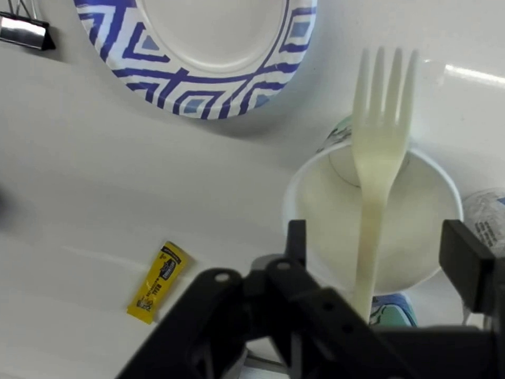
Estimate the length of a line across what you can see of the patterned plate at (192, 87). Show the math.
True size ≈ 12.9 cm
Opposite edges: (102, 60), (303, 60)
Size in pixels = 303 - 102 = 201 px
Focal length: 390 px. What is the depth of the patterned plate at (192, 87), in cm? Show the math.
Depth = focal length × true size / size in pixels = 390 × 12.9 / 201 = 25.0 cm
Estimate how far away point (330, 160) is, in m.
0.291
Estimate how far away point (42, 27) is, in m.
0.272
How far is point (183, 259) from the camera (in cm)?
35.5
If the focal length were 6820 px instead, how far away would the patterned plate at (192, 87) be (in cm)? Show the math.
Depth = focal length × true size / size in pixels = 6820 × 12.9 / 201 = 437.7 cm
